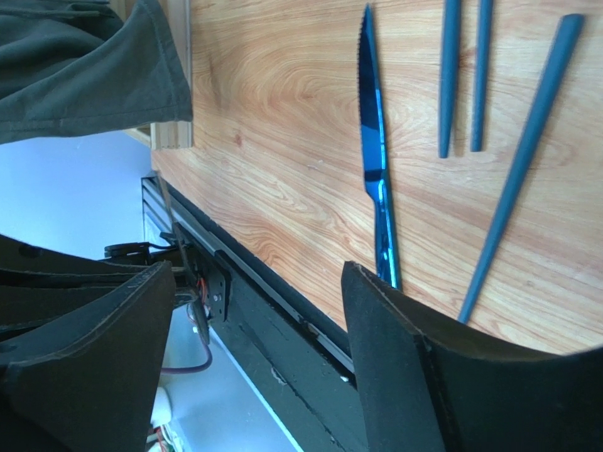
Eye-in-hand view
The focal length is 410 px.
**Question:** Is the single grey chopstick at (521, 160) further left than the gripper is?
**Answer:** No.

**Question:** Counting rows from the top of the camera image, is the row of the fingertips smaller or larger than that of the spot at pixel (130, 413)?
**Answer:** Smaller.

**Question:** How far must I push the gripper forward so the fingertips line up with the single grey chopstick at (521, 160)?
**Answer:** 2.3 in.

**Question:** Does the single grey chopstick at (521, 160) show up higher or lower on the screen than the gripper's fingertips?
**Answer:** Higher.

